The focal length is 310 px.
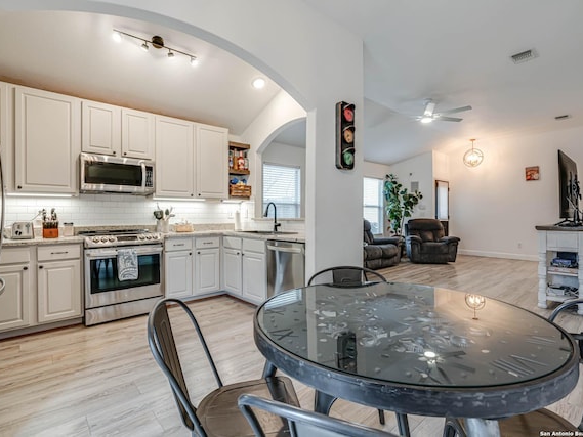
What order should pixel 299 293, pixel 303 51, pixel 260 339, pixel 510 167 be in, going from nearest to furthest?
1. pixel 260 339
2. pixel 299 293
3. pixel 303 51
4. pixel 510 167

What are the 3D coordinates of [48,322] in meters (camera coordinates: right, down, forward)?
(-2.42, 1.05, 3.19)

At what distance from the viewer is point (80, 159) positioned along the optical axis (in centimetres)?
354

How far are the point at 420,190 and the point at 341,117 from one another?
245 inches

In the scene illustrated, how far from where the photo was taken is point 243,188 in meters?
4.86

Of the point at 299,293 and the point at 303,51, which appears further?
the point at 303,51

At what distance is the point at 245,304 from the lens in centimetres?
406

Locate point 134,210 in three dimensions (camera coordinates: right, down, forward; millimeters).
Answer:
(-2068, -109, 4192)

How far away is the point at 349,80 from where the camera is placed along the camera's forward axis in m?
3.16

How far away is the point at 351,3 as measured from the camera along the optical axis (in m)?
2.82

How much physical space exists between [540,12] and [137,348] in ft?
16.2

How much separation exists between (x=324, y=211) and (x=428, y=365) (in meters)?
2.13

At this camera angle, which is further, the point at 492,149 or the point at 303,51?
the point at 492,149

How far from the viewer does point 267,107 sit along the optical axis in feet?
15.2

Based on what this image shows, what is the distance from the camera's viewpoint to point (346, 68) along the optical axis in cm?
315

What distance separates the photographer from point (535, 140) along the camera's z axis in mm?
7142

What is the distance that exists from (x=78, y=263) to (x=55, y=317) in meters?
0.56

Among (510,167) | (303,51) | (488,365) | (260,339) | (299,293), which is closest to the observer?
(488,365)

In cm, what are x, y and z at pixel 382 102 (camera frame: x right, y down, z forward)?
(153, -193, 516)

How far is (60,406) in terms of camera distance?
6.46 ft

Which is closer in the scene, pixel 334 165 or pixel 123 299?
pixel 334 165

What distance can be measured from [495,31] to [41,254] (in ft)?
16.9

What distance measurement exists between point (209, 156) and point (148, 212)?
115 centimetres
